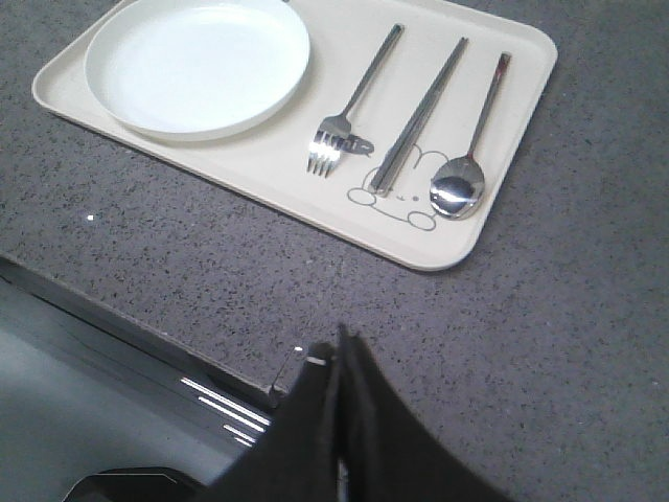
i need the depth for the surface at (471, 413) I'd estimate 11.6 in.
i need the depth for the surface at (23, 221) I'd estimate 14.4 in.
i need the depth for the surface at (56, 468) I'd estimate 37.4 in.
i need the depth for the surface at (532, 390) I'd estimate 11.8 in.
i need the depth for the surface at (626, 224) I'd estimate 14.1 in.
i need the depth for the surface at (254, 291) I'd estimate 13.2 in.
